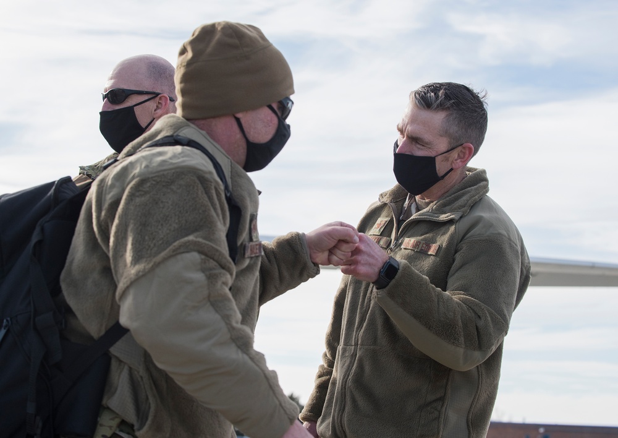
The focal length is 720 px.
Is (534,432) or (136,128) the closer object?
(136,128)

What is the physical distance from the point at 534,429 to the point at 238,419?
26.1m

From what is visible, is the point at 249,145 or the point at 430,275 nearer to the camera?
the point at 249,145

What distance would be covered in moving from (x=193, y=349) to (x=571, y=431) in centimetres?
2704

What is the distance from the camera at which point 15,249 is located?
2.34 metres

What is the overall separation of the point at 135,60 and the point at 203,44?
2.11m

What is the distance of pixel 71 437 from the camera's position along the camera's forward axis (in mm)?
2170

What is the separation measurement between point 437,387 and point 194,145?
1.80 metres

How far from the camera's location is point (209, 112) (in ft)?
8.07

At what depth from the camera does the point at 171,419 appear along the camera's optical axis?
228 cm

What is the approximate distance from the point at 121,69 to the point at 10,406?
2.65 m

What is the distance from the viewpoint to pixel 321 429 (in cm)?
369

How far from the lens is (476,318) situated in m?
3.24

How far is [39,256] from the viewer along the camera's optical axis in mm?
2264

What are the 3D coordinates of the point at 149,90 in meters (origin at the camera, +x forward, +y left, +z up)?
(4.29, 0.95, 0.76)

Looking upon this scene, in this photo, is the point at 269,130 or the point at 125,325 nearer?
the point at 125,325

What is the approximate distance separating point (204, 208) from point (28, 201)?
28.2 inches

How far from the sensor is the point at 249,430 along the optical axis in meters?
2.09

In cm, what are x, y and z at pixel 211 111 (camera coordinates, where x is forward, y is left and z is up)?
(246, 33, 37)

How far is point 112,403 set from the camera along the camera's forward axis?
2.19 meters

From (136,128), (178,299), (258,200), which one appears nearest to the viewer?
(178,299)

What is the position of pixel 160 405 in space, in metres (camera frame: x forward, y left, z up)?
(2.25, 0.47, -0.58)

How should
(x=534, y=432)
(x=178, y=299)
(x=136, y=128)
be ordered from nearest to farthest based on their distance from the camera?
1. (x=178, y=299)
2. (x=136, y=128)
3. (x=534, y=432)
